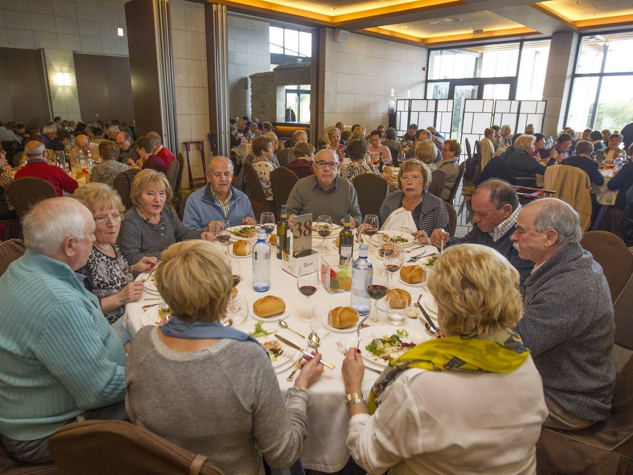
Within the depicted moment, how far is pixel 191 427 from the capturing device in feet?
3.54

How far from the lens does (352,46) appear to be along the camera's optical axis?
37.6 ft

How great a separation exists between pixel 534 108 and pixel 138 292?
12842 mm

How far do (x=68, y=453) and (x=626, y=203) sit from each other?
5.80 metres

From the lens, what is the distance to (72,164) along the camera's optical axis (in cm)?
617

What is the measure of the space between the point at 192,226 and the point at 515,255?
7.71 ft

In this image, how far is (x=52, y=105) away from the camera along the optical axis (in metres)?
12.6

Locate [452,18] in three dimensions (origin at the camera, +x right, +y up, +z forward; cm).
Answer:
(335, 539, 1026)

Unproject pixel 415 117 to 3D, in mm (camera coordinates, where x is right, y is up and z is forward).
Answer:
(3260, 3931, 13677)

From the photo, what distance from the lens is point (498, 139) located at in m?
9.84

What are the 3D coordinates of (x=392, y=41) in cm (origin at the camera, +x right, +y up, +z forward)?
(231, 596, 1265)

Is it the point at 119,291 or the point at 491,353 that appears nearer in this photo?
the point at 491,353

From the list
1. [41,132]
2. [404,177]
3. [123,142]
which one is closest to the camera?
[404,177]

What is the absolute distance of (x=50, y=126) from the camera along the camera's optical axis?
8.63 meters

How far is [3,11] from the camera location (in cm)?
1099

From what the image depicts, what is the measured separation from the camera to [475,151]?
1159 cm

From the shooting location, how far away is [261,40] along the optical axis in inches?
651

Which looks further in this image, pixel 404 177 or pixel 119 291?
pixel 404 177

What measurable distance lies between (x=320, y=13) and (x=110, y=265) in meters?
9.82

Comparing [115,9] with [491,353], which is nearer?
[491,353]

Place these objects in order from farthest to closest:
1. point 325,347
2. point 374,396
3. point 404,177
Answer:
1. point 404,177
2. point 325,347
3. point 374,396

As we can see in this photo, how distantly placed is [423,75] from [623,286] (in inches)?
531

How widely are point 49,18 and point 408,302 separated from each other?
47.3 feet
